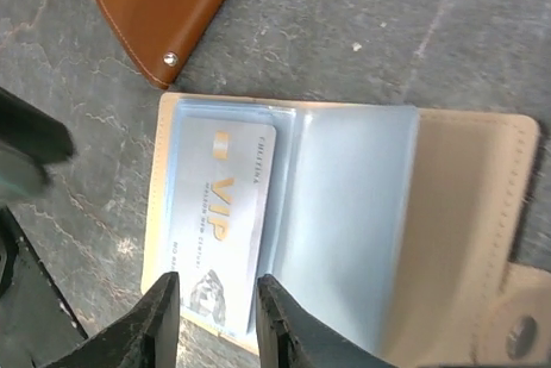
Which side edge of the image, right or left, would the beige card holder at [463, 217] reach first if pushed sideways along the shortest route out?
=> right
Stitching this image onto the right end of a panorama, would the beige card holder at [463, 217] sit nearer the stitch line than the far edge?
=> no
